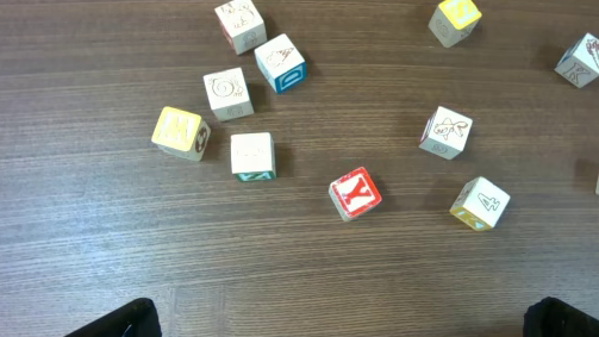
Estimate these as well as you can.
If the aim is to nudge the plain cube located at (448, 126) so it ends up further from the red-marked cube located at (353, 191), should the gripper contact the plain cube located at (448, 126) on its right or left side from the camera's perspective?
left
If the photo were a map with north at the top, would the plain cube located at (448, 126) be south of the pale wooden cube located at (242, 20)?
yes
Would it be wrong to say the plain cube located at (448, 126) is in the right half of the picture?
no
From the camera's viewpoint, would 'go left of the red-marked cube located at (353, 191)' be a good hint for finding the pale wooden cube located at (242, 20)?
yes
